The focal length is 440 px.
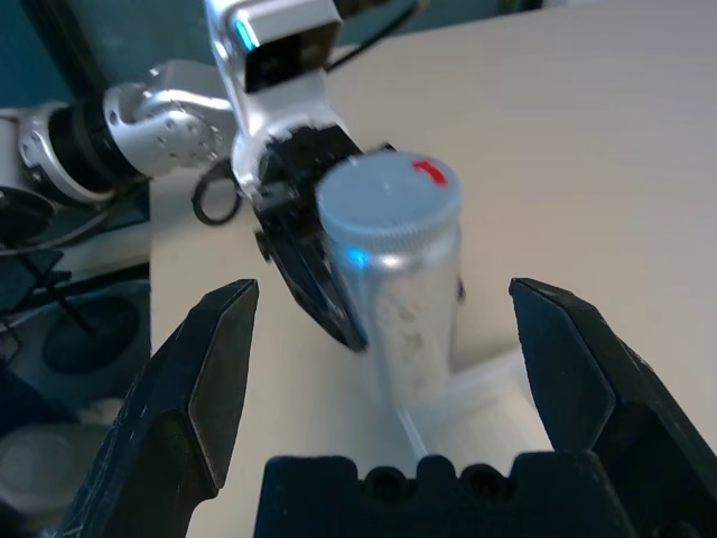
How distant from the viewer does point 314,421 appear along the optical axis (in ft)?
0.934

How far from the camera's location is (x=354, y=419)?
0.284m

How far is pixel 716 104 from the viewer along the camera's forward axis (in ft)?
1.712

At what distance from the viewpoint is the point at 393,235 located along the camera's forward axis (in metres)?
0.137

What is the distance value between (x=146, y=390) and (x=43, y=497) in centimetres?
44.9

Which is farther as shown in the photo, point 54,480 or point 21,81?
point 21,81

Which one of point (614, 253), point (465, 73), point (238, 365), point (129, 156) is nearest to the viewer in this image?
point (238, 365)

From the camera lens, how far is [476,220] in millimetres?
412

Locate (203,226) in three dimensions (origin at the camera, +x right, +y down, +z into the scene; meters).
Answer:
(-0.145, -0.042, 0.432)

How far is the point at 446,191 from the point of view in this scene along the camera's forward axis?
0.478 feet

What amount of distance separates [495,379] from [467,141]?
307mm

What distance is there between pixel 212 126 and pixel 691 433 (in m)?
0.266

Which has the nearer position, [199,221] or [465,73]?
[199,221]

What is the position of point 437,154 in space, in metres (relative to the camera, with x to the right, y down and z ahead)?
(0.096, -0.129, 0.493)

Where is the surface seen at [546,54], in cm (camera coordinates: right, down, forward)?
(29.4, -32.5, 66.1)

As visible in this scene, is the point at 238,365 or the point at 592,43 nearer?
the point at 238,365

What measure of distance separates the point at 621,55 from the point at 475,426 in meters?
0.633

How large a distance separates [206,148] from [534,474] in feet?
0.871

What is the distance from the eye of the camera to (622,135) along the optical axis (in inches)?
19.40

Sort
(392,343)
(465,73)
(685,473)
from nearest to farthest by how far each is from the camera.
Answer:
1. (685,473)
2. (392,343)
3. (465,73)

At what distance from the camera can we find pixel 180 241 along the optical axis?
0.417 metres

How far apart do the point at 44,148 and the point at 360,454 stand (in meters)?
0.265

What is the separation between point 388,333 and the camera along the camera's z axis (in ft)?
0.564
